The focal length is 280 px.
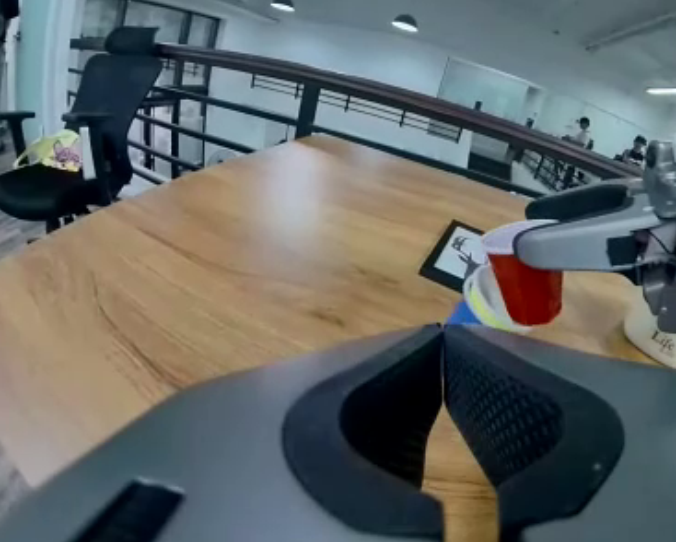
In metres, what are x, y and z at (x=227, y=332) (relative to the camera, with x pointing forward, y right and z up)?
(0.284, -0.106, -0.060)

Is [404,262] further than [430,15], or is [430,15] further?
[430,15]

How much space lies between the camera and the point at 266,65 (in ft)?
3.226

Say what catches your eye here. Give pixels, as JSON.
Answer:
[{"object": "pale pot", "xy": [669, 338]}]

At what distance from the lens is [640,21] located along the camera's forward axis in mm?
1358

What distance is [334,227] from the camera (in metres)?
0.460

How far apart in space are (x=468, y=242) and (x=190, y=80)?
7.248 metres

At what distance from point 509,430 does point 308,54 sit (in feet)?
22.068

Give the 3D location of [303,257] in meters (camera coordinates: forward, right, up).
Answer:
(0.391, -0.047, 0.018)

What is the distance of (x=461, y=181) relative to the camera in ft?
2.568

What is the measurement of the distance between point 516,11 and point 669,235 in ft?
19.953

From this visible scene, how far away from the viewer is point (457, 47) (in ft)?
12.691

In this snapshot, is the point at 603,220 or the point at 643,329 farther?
the point at 643,329

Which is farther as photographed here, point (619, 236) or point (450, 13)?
point (450, 13)

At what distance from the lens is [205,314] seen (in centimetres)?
29.6

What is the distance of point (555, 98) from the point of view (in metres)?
3.638

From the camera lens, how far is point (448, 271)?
1.278ft

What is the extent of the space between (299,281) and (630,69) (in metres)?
7.184
